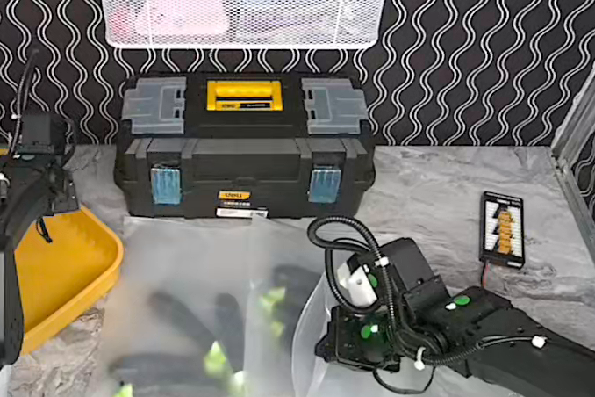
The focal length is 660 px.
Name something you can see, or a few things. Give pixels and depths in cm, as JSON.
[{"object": "clear zip-top bag", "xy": [173, 335], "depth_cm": 97.5}, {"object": "black phone with orange screen", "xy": [500, 215], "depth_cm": 111.1}, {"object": "black yellow toolbox", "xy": [222, 148], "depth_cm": 99.9}]
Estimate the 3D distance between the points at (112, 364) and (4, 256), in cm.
36.0
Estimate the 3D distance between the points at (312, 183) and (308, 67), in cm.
23.5
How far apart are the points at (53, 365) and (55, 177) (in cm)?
30.3
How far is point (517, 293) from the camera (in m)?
1.037
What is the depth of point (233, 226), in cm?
111.0
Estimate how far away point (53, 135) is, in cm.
88.8
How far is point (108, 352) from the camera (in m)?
0.966
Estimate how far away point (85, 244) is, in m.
1.094
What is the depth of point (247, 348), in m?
0.938
